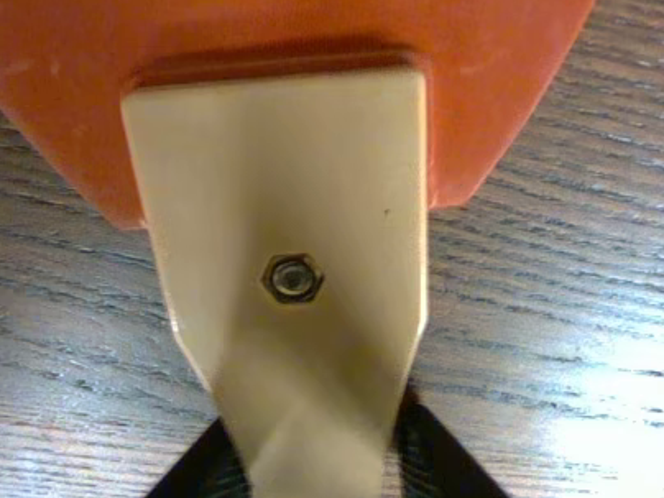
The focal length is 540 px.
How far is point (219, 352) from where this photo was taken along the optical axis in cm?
7.3

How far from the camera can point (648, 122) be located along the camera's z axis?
0.076m

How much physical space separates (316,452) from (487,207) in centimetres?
4.5

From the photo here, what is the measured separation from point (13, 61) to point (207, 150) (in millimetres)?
24

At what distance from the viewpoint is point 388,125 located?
6.1cm

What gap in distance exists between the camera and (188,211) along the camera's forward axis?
6.5cm

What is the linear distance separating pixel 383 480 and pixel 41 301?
7.0 cm

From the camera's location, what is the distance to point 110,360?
3.65 inches

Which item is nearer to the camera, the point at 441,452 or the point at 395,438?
the point at 441,452

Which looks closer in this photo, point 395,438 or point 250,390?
point 250,390

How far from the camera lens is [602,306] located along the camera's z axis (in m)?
0.088

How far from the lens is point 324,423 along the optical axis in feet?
0.259

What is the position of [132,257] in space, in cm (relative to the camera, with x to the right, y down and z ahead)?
(-3.2, 0.1, 8.5)

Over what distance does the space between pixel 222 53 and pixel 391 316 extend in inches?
1.53

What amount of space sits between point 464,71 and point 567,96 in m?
0.022

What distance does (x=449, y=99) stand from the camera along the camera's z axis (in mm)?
63

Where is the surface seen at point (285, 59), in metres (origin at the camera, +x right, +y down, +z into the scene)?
(-0.005, -0.021, 0.060)

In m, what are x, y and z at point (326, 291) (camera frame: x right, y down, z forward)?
(-0.001, 0.006, 0.069)

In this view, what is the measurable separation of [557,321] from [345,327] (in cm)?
4.0

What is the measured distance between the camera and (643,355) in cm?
9.1
